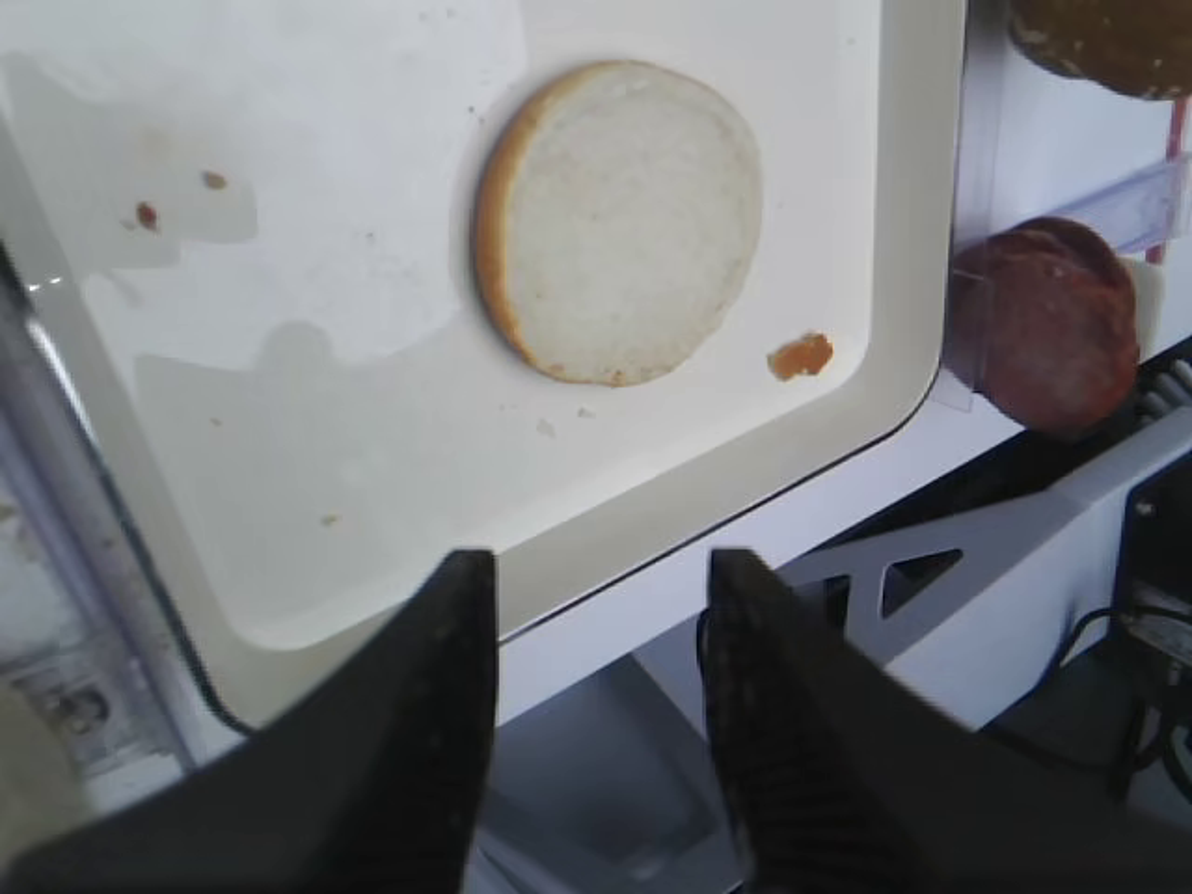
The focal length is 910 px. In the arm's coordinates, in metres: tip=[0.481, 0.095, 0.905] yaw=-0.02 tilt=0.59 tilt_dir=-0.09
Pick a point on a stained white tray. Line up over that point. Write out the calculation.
Stained white tray: pixel (338, 373)
Spot straight below the gripper: (303, 347)
Offset right in the picture: about 0.008 m
Offset up in the picture: about -0.008 m
Picture right, in the arm's axes = (cos(yaw), sin(yaw)) = (cos(-0.02), sin(-0.02)) = (1.000, -0.020)
Picture up, in the arm's axes = (-sin(yaw), cos(yaw)) = (0.020, 1.000)
Move = offset right * picture right + offset up * picture up = 0.008 * (1.000, -0.020) + (-0.008) * (0.020, 1.000) = (0.008, -0.008) m
New position = tip + move = (0.481, 0.095) + (0.008, -0.008) = (0.489, 0.087) m
Distance to move = sqrt(0.008^2 + (-0.008)^2) = 0.011 m
Lined up before moving (within 0.02 m)? 0.011 < 0.02, so yes
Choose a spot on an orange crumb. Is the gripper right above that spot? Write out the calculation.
Orange crumb: pixel (801, 356)
Spot straight below the gripper: (303, 347)
Offset right in the picture: about 0.165 m
Offset up in the picture: about -0.036 m
Picture right, in the arm's axes = (cos(yaw), sin(yaw)) = (cos(-0.02), sin(-0.02)) = (1.000, -0.020)
Picture up, in the arm's axes = (-sin(yaw), cos(yaw)) = (0.020, 1.000)
Move = offset right * picture right + offset up * picture up = 0.165 * (1.000, -0.020) + (-0.036) * (0.020, 1.000) = (0.164, -0.039) m
New position = tip + move = (0.481, 0.095) + (0.164, -0.039) = (0.645, 0.056) m
Distance to move = sqrt(0.164^2 + (-0.039)^2) = 0.169 m
Lined up (within 0.02 m)? 0.169 >= 0.02, so no
